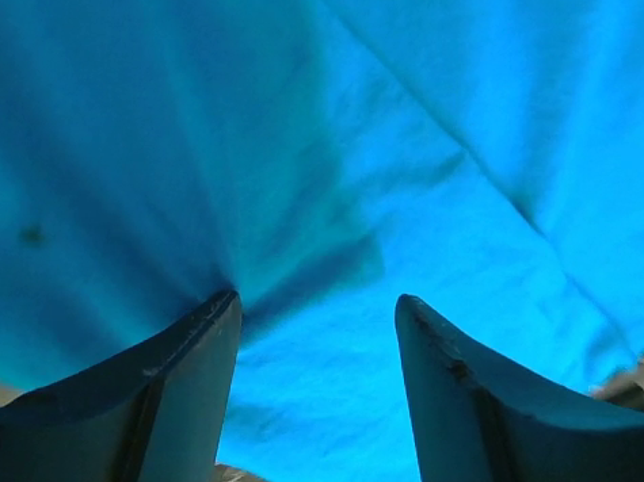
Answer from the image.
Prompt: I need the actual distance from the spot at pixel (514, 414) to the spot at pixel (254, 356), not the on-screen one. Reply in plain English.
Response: About 109 millimetres apart.

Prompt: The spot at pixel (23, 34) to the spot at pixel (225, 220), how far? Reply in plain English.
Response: Estimated: 60 millimetres.

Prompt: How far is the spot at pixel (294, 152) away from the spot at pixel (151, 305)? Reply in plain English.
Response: Somewhere around 56 millimetres.

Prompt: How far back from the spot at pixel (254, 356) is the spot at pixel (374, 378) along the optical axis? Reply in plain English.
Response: Roughly 28 millimetres.

